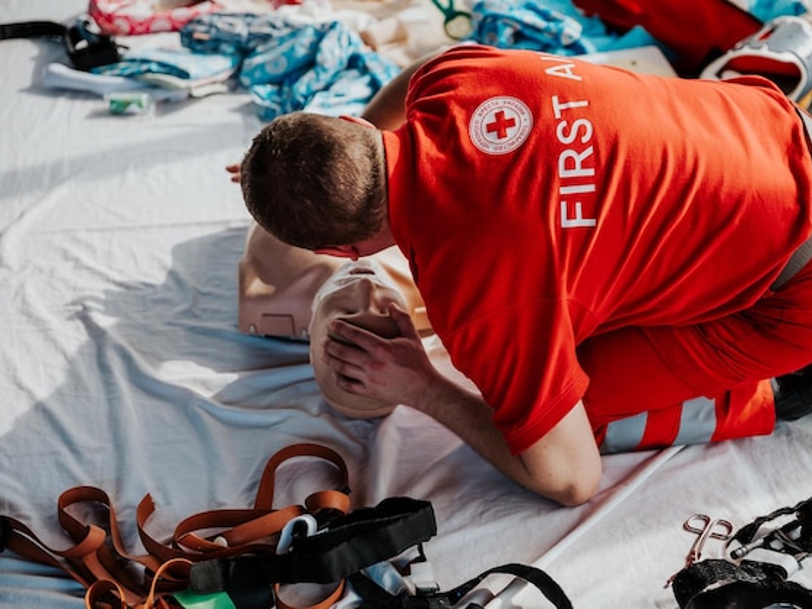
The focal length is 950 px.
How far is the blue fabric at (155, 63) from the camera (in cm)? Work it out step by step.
Opposite edges: (97, 68), (231, 72)
Physical size ≈ 36.4 cm
Size in pixels = sqrt((231 - 97)^2 + (72 - 68)^2) = 134 px
Distance from the camera = focal length * physical size / size in pixels = 950 * 36.4 / 134 = 258.1 cm
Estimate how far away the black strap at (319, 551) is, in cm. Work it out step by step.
Opposite edges: (195, 591), (434, 510)
Physical size ≈ 37.9 cm
Size in pixels = sqrt((434 - 195)^2 + (591 - 510)^2) = 252 px
Distance from the camera = focal length * physical size / size in pixels = 950 * 37.9 / 252 = 142.9 cm
